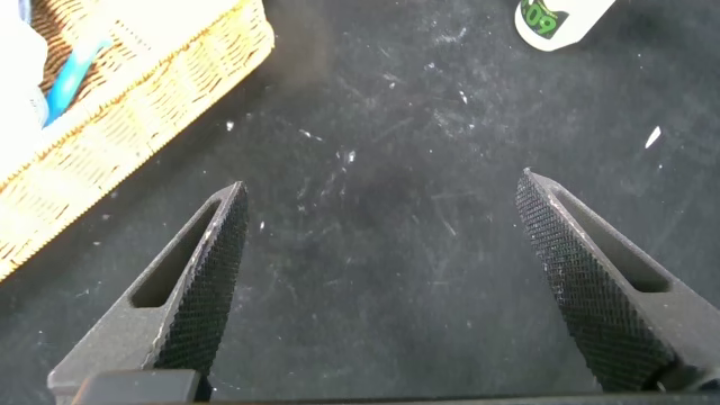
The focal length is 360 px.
Input: camera to the surface at [66, 171] distance pls
Output: 8.2 inches.
Input: The surface at [300, 48] from the surface at [690, 341], distance?
Output: 11.2 inches.
Input: Distance from the surface at [690, 120] to the surface at [66, 171]?
Output: 17.4 inches.
Input: So how far away from us is the surface at [690, 341] in this picture?
Output: 2.5 inches.
